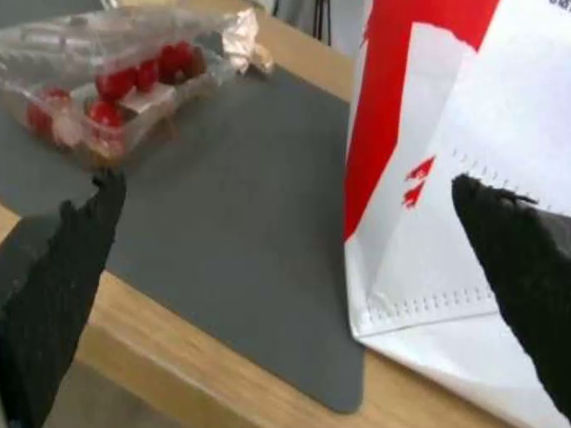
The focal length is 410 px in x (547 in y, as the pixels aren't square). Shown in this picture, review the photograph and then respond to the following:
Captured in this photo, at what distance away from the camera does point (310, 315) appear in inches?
9.56

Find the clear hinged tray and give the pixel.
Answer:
(100, 86)

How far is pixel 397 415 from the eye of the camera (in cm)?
21.8

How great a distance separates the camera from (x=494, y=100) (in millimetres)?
190

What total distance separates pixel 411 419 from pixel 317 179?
0.617 ft

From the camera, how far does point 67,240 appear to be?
0.292 feet

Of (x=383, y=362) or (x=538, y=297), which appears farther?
(x=383, y=362)

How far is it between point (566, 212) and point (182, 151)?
0.804ft

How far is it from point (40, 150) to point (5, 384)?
0.702 ft

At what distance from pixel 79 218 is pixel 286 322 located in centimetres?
15.2

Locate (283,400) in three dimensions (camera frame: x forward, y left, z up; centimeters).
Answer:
(19.6, 0.2, -6.6)

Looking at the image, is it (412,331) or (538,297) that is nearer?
(538,297)

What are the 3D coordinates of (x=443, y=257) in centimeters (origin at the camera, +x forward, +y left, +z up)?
(21.1, -7.9, -1.6)

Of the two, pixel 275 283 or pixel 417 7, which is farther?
pixel 275 283

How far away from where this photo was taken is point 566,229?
0.10 meters

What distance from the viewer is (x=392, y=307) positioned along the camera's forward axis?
0.743ft

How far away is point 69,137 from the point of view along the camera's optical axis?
249 mm

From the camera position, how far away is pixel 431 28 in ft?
0.67
